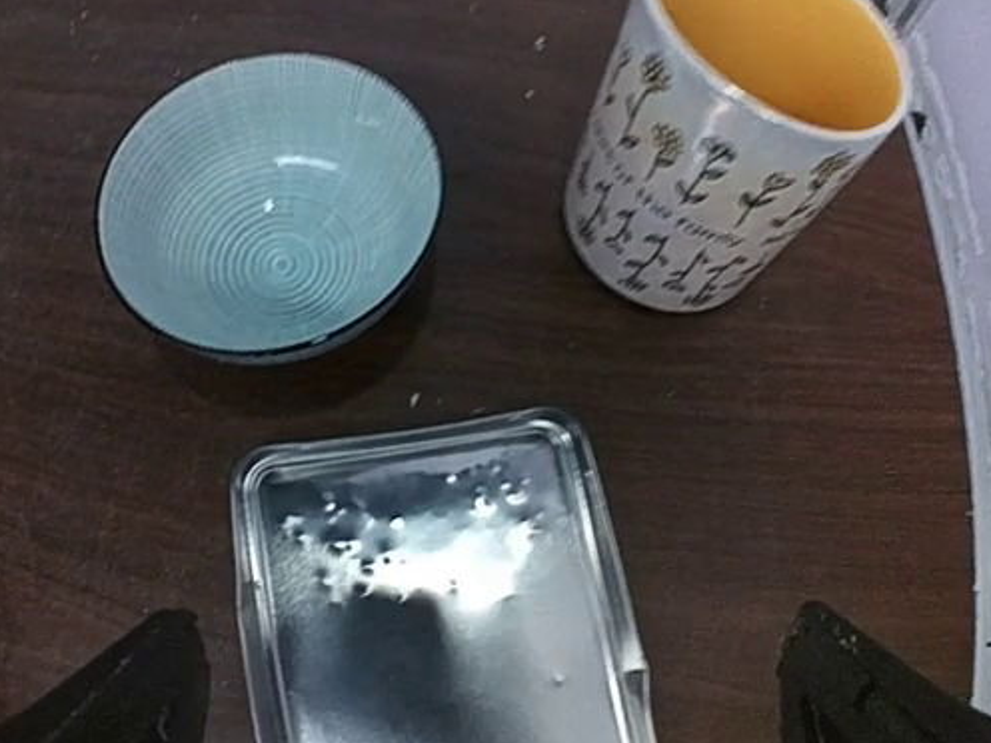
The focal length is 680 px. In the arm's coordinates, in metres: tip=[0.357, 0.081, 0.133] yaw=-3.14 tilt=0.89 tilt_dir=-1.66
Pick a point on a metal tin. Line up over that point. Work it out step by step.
Metal tin: at (436, 618)
Spot straight below the gripper: (448, 635)
Error right in the picture ≈ -0.004 m
Error up in the picture ≈ 0.006 m
Picture right, in the arm's axes = (cos(yaw), sin(yaw)) = (cos(-3.14), sin(-3.14)) = (-1.000, -0.002)
Picture up, in the arm's axes = (-sin(yaw), cos(yaw)) = (0.002, -1.000)
Move = error right * picture right + error up * picture up = -0.004 * (-1.000, -0.002) + 0.006 * (0.002, -1.000) = (0.004, -0.006) m
Target = tip + move = (0.357, 0.081) + (0.004, -0.006) = (0.361, 0.075) m
Length of the move = sqrt(0.004^2 + (-0.006)^2) = 0.007 m
Lined up to begin with (within 0.02 m)? 0.007 < 0.02, so yes
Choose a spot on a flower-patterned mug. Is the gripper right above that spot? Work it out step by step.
Flower-patterned mug: at (730, 148)
Spot straight below the gripper: (448, 635)
Error right in the picture ≈ 0.068 m
Error up in the picture ≈ 0.118 m
Picture right, in the arm's axes = (cos(yaw), sin(yaw)) = (cos(-3.14), sin(-3.14)) = (-1.000, -0.002)
Picture up, in the arm's axes = (-sin(yaw), cos(yaw)) = (0.002, -1.000)
Move = error right * picture right + error up * picture up = 0.068 * (-1.000, -0.002) + 0.118 * (0.002, -1.000) = (-0.068, -0.118) m
Target = tip + move = (0.357, 0.081) + (-0.068, -0.118) = (0.289, -0.037) m
Length of the move = sqrt((-0.068)^2 + (-0.118)^2) = 0.136 m
Lined up (within 0.02 m)? 0.136 >= 0.02, so no
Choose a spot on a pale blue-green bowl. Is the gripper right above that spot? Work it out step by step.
Pale blue-green bowl: at (272, 198)
Spot straight below the gripper: (448, 635)
Error right in the picture ≈ -0.069 m
Error up in the picture ≈ 0.150 m
Picture right, in the arm's axes = (cos(yaw), sin(yaw)) = (cos(-3.14), sin(-3.14)) = (-1.000, -0.002)
Picture up, in the arm's axes = (-sin(yaw), cos(yaw)) = (0.002, -1.000)
Move = error right * picture right + error up * picture up = -0.069 * (-1.000, -0.002) + 0.150 * (0.002, -1.000) = (0.069, -0.150) m
Target = tip + move = (0.357, 0.081) + (0.069, -0.150) = (0.426, -0.069) m
Length of the move = sqrt(0.069^2 + (-0.150)^2) = 0.165 m
Lined up (within 0.02 m)? 0.165 >= 0.02, so no
